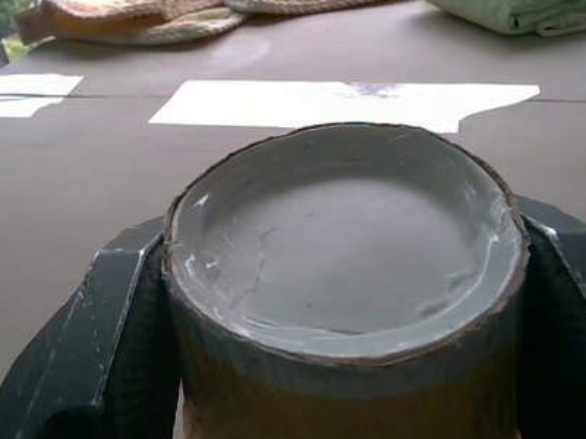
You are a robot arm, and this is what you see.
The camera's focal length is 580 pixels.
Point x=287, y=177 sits 9.2cm from the camera.
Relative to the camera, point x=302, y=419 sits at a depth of 6.7cm.
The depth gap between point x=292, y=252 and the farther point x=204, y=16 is 37.7cm.
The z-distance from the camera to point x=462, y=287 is 7.1cm.
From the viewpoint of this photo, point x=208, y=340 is 7.0cm away.
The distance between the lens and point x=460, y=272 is 7.3cm.
